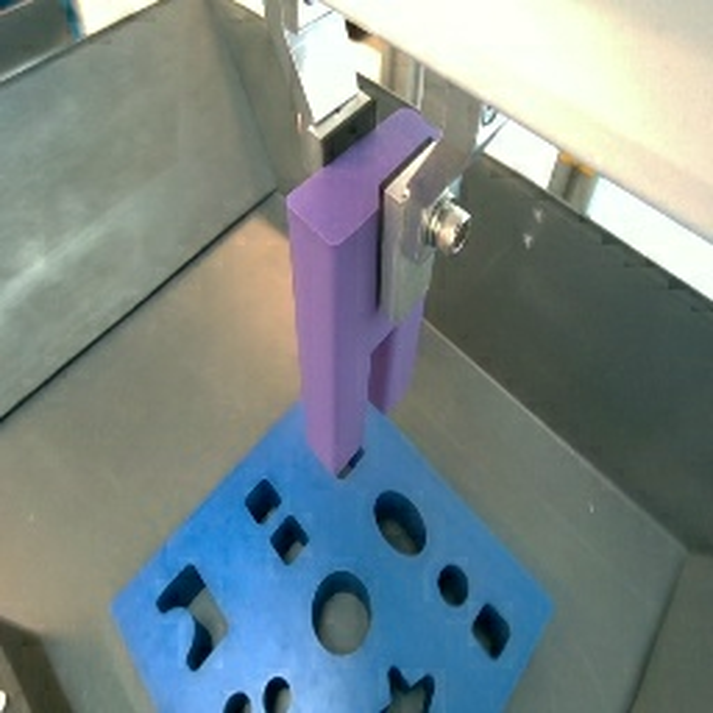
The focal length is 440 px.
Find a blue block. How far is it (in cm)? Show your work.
Pixel: (458, 622)
Edges: (154, 559), (511, 559)
Span in the image = 511 - 154 = 357 px
True span ≈ 27.0 cm
Depth = focal length × true span / span in the image = 440 × 27.0 / 357 = 33.3 cm
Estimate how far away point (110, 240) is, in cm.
47.8
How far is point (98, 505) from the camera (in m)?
0.400
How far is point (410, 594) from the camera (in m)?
0.316
